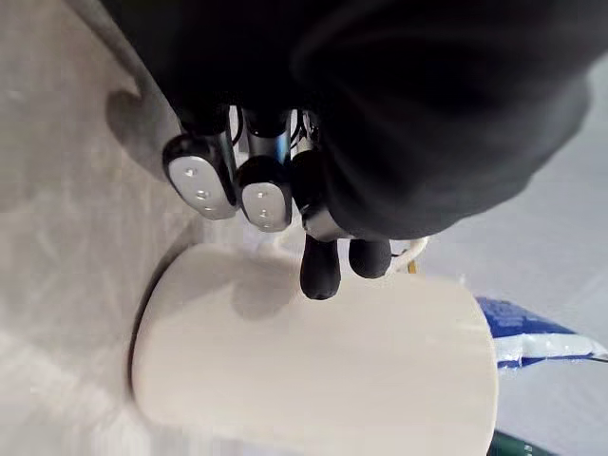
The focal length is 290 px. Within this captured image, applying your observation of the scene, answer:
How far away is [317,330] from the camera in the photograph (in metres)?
0.121

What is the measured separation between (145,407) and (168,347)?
2.8cm

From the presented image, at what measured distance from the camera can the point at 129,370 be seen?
122 mm

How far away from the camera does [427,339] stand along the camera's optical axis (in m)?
0.120

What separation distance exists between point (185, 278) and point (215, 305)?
19mm

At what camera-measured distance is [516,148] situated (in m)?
0.054

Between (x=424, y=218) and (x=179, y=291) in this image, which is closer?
(x=424, y=218)

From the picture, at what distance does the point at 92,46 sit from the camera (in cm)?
8.6

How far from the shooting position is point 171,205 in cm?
13.5

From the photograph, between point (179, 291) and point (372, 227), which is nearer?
point (372, 227)

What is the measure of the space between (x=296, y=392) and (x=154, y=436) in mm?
83

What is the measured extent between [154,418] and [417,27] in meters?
0.160

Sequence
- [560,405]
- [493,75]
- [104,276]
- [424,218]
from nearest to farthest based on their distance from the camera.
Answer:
[493,75] < [424,218] < [104,276] < [560,405]

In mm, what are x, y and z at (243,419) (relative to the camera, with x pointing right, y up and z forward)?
(-27, -72, 116)

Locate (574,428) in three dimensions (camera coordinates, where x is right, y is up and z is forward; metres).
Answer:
(0.454, -0.325, 0.492)

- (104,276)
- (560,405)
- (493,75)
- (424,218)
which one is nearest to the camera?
(493,75)

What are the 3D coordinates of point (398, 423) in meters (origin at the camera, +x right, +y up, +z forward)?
(0.034, -0.070, 0.112)

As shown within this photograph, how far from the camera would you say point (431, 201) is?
0.219ft

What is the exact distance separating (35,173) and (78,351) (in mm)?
58

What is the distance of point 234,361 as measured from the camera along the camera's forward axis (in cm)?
11.7

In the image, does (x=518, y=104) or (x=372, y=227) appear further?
(x=372, y=227)

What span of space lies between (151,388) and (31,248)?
0.073 metres

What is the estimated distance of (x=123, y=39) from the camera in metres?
0.097
